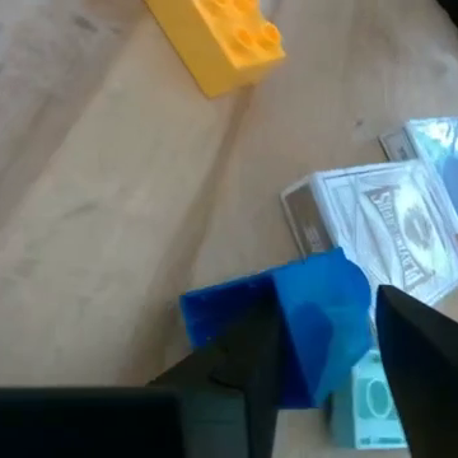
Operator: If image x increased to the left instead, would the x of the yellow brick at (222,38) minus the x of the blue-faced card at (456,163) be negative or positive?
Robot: Positive.
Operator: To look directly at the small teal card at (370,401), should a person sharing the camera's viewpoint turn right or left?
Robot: Right.
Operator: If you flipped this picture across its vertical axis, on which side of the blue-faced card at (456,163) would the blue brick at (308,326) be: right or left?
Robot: Right.
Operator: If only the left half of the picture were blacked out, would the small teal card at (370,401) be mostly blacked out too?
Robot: No.
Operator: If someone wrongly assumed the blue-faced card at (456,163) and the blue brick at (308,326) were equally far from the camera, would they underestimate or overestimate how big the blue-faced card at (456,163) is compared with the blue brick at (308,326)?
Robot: Underestimate.
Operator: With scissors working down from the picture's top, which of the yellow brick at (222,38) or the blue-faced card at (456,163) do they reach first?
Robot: The yellow brick.
